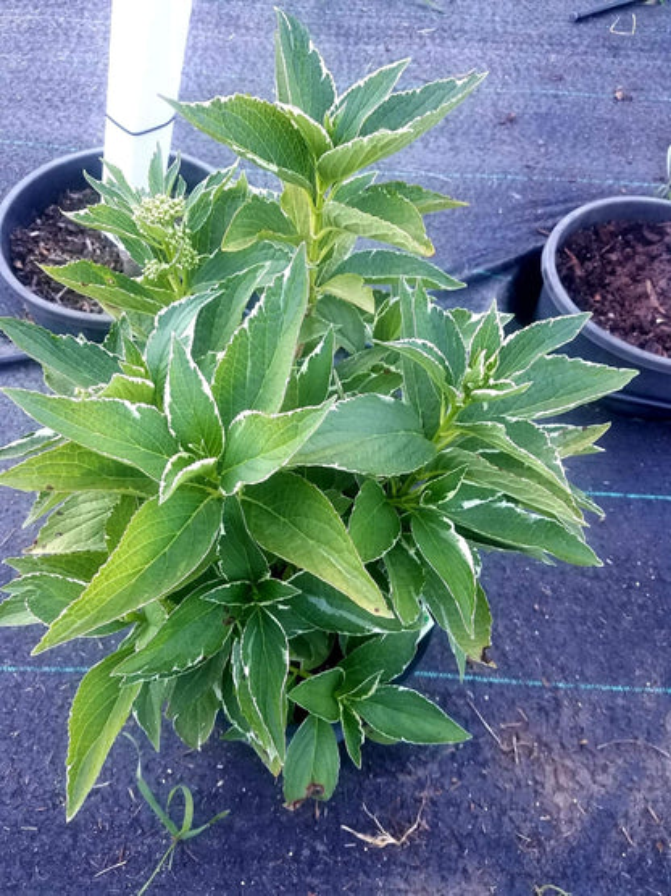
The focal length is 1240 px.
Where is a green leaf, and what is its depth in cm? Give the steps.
Location: (144, 562)
Endpoints: (37, 653), (213, 499)
Apparent size = √((213 - 37)² + (653 - 499)²) = 234 px
Physical size ≈ 14.9 cm
Distance = focal length × physical size / apparent size = 1240 × 14.9 / 234 = 79.0 cm
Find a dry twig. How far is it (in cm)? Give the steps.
Location: (384, 833)
Endpoints: (344, 830), (423, 824)
Apparent size = √((423 - 344)² + (830 - 824)²) = 79 px
Physical size ≈ 7.4 cm
Distance = focal length × physical size / apparent size = 1240 × 7.4 / 79 = 116.2 cm
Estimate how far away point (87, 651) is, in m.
1.251
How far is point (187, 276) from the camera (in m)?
0.957
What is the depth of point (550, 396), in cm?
90.6
